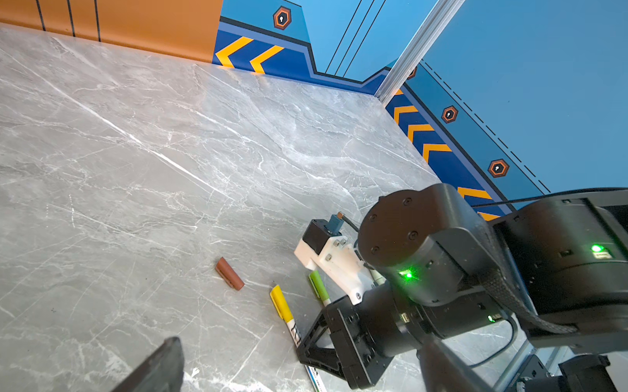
depth at the spot at pixel 445,99: 79.1 centimetres.
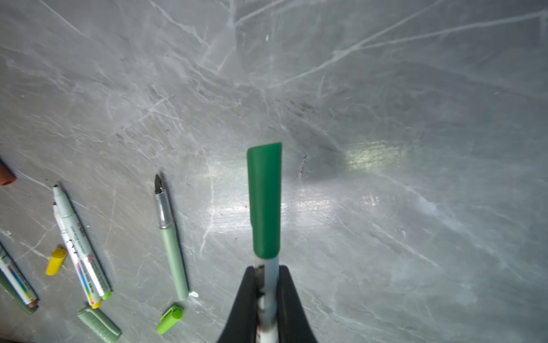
depth at the spot at pixel 359,290: 15.2 centimetres.
